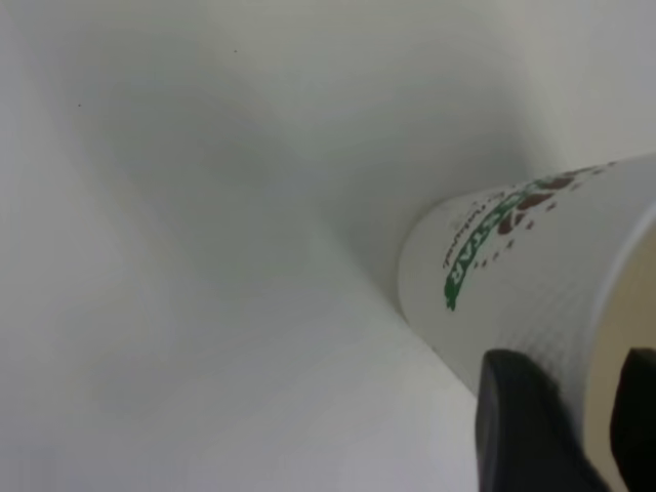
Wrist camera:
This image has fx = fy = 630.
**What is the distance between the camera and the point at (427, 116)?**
~23.8 cm

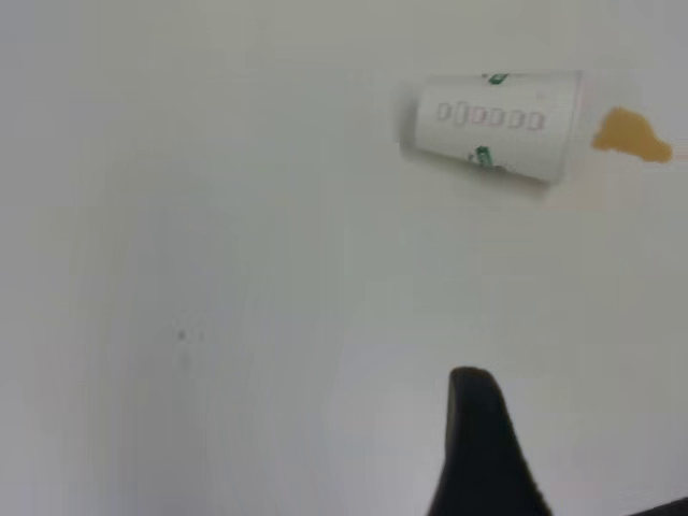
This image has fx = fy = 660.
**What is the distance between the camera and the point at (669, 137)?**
~59.5 cm

